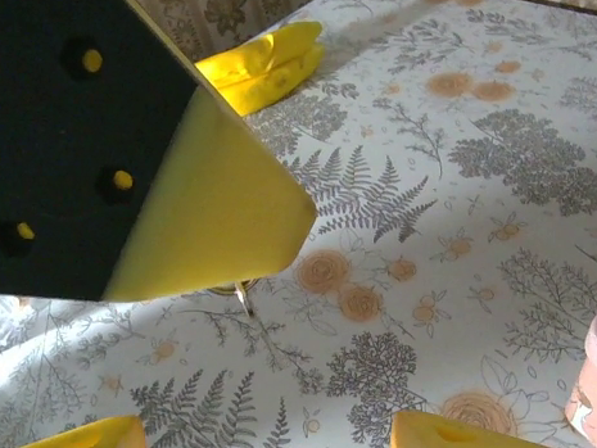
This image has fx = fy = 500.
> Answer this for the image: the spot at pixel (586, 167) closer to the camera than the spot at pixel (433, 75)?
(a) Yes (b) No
a
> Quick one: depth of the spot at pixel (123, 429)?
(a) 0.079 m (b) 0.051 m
a
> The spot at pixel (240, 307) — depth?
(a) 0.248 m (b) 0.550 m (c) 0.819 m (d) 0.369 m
d
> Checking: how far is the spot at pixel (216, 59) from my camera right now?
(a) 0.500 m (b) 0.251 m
a
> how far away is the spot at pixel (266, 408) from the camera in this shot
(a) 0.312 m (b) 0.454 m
a
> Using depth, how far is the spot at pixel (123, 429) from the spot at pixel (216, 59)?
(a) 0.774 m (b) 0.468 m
b
